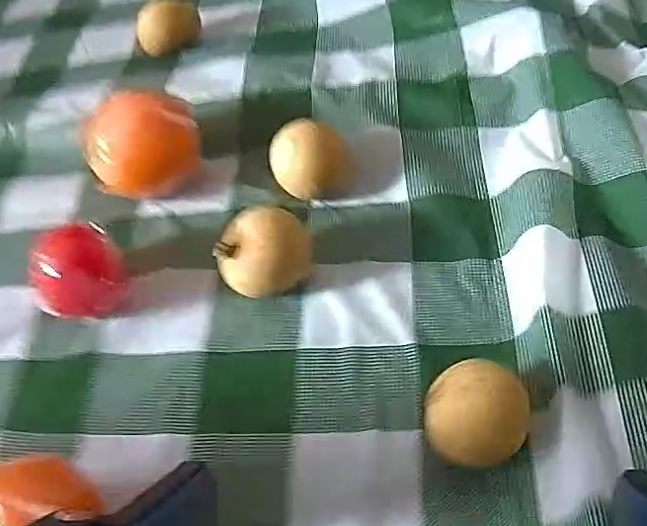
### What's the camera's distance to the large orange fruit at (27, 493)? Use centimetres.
About 15.0 cm from the camera.

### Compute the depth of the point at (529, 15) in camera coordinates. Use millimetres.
It's roughly 279 mm from the lens.

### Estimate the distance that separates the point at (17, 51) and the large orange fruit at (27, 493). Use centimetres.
~26.5 cm

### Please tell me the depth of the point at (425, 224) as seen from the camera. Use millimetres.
Roughly 228 mm from the viewpoint.

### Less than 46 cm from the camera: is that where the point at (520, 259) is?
Yes.

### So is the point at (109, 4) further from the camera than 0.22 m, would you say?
Yes.

